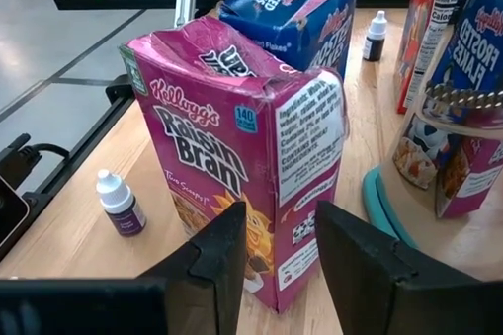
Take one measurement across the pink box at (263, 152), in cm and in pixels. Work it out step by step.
Real size ~ 12.2 cm
Endpoints: (215, 18), (308, 275)
Size in the image = sqrt((308 - 215)**2 + (275 - 18)**2) = 273 px
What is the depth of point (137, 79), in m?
0.117
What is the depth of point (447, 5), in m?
0.203
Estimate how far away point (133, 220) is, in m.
0.196
